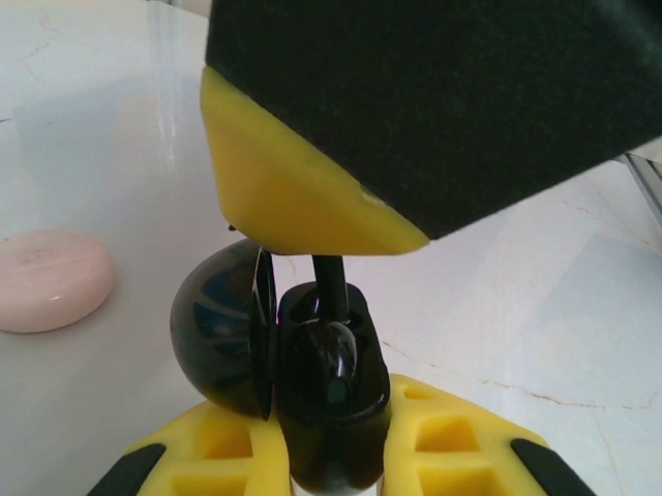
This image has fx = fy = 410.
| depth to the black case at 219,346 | 6 cm. |
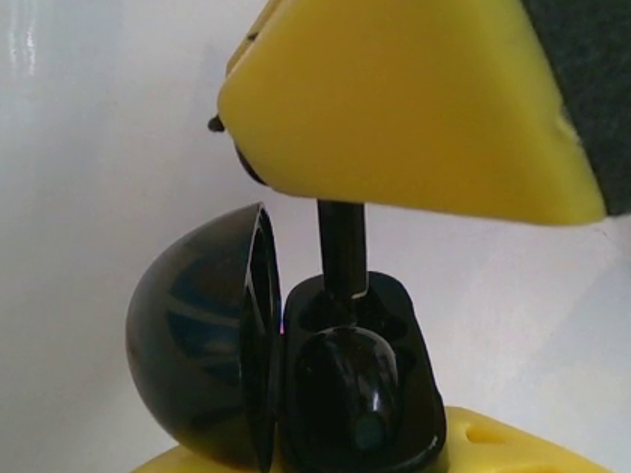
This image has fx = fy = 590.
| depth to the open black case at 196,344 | 6 cm. |
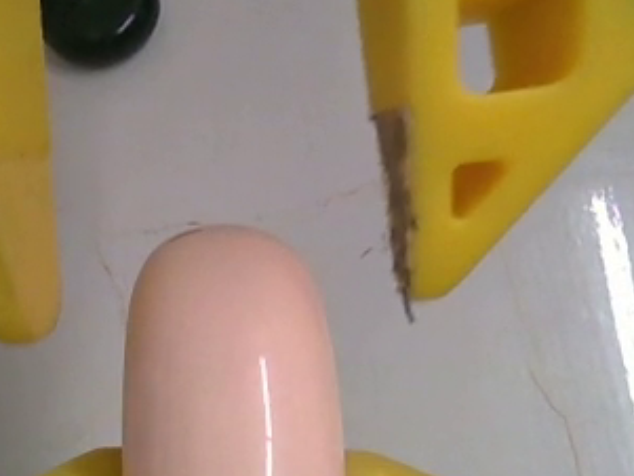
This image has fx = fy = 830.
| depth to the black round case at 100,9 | 31 cm. |
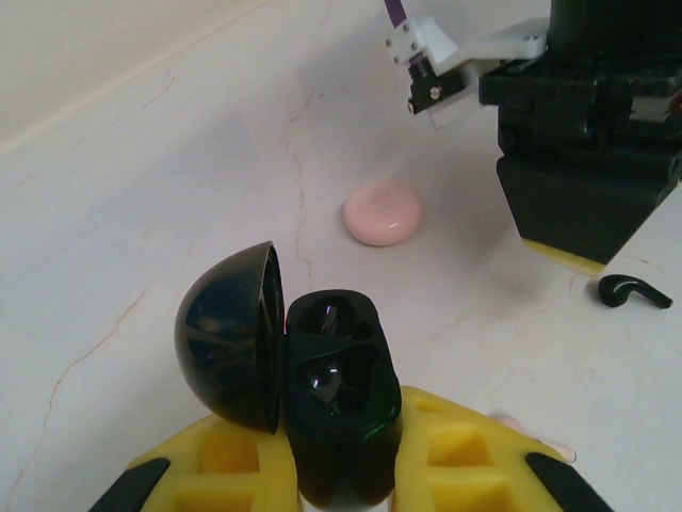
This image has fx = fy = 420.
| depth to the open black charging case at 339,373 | 8 cm. |
